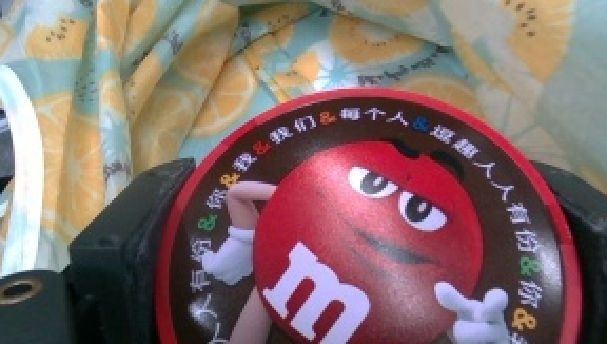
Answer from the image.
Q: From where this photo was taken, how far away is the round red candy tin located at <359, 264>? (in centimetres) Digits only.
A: 7.2
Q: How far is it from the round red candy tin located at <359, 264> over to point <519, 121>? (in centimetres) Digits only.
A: 8.2
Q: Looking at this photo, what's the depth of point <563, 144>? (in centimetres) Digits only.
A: 11.2
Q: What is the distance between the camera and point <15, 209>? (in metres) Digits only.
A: 0.137
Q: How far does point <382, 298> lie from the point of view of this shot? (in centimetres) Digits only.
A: 6.9
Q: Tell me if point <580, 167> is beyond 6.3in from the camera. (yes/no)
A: no
